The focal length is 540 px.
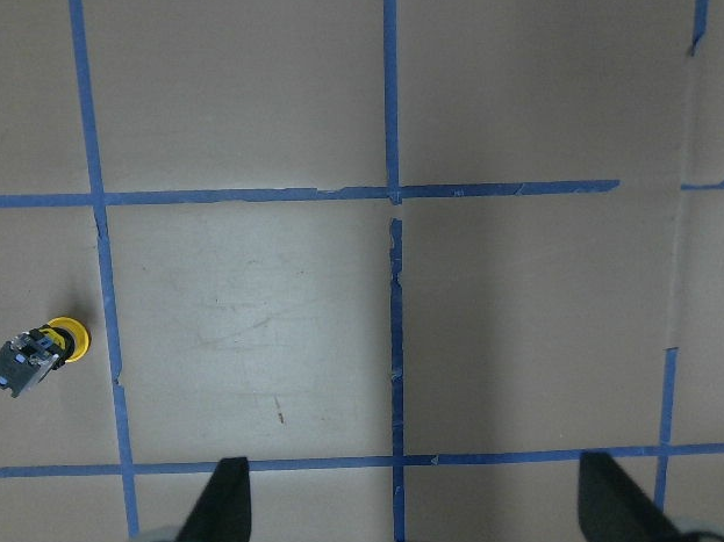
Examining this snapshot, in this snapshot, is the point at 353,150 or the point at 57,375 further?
the point at 57,375

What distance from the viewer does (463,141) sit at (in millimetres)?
433

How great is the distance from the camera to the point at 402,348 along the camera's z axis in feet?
1.521

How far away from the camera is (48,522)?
488 millimetres

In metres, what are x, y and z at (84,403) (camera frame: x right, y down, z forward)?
(-0.241, 0.115, 0.469)

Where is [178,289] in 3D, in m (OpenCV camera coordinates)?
(-0.153, 0.016, 0.452)

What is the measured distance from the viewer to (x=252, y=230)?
0.444 meters

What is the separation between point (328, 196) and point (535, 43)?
202 mm

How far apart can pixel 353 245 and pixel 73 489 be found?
33.4 cm

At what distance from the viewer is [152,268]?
449mm

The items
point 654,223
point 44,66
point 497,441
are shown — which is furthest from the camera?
point 497,441

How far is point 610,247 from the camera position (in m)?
0.450

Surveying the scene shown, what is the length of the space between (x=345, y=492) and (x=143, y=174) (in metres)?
0.325

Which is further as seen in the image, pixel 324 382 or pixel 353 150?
pixel 324 382

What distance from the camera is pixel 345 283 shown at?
453 mm

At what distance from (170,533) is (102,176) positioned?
1.057ft

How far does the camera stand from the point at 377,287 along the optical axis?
1.488 ft

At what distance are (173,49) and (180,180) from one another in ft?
0.328

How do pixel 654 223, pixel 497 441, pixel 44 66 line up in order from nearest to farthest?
pixel 44 66, pixel 654 223, pixel 497 441

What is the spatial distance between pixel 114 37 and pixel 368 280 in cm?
27.3

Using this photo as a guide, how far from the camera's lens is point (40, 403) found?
1.537 feet

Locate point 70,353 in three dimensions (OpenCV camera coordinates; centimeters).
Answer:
(-23.2, 6.6, 43.1)
